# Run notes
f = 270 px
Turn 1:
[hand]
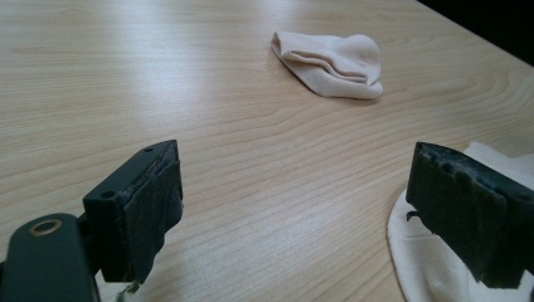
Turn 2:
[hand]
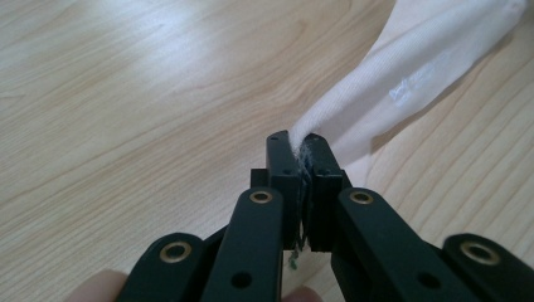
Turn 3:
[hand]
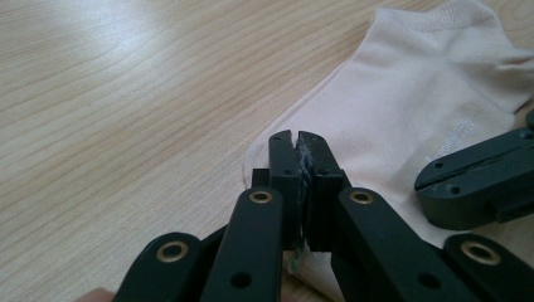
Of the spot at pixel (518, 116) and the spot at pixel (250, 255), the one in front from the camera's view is the spot at pixel (250, 255).
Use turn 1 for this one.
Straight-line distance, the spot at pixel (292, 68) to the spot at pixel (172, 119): 0.12 meters.
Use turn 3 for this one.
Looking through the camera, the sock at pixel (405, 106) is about 0.13 meters away.
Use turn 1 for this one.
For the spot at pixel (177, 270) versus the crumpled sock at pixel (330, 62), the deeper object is the crumpled sock at pixel (330, 62).
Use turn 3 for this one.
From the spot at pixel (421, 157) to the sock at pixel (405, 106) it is 0.03 meters.
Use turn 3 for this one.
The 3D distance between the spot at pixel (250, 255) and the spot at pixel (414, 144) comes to 0.10 meters.
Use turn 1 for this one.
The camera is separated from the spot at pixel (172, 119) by 0.17 meters.
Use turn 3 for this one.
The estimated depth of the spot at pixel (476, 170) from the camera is 0.10 meters.
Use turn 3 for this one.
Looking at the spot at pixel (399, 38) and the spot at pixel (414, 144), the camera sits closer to the spot at pixel (414, 144).
